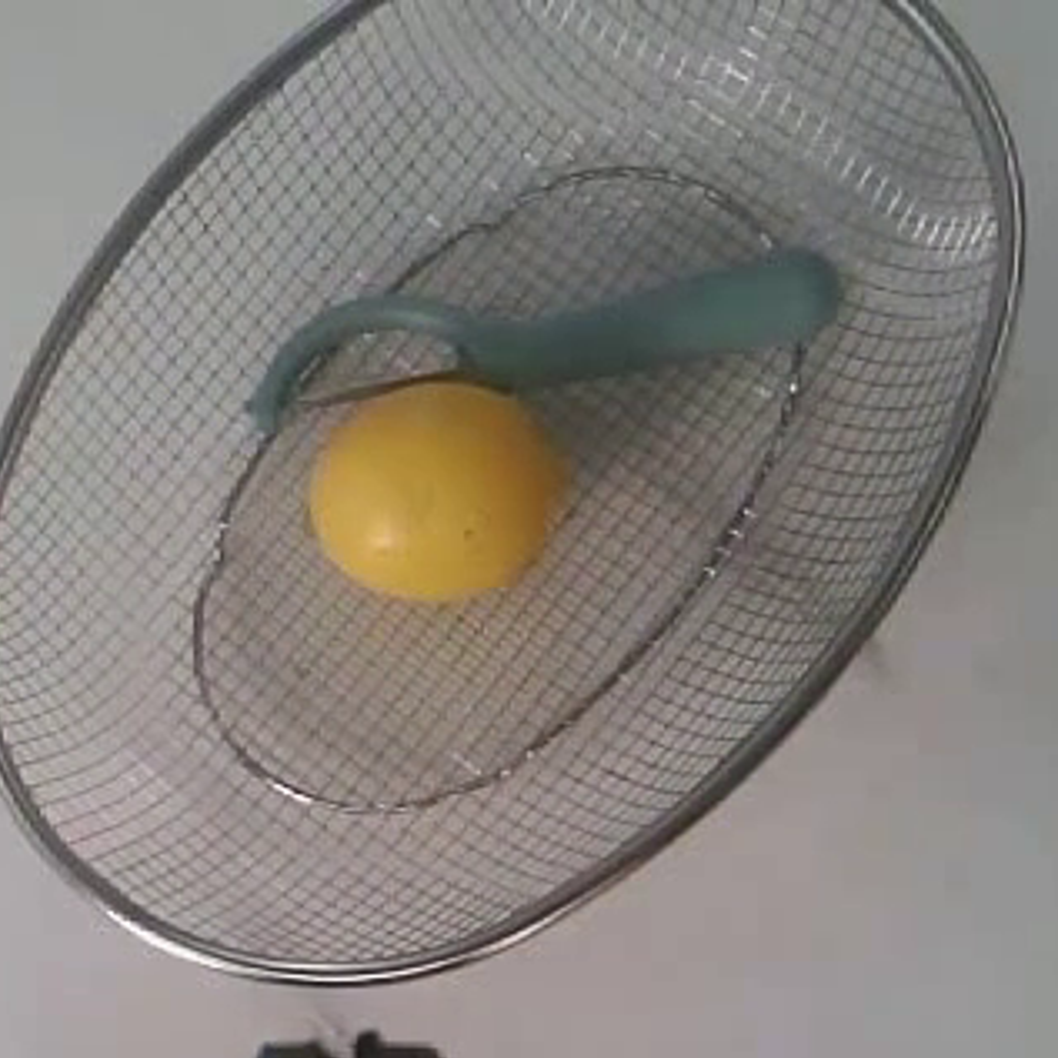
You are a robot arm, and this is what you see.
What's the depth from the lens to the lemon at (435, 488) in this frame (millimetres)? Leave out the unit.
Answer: 403
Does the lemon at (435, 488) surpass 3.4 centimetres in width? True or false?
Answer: True
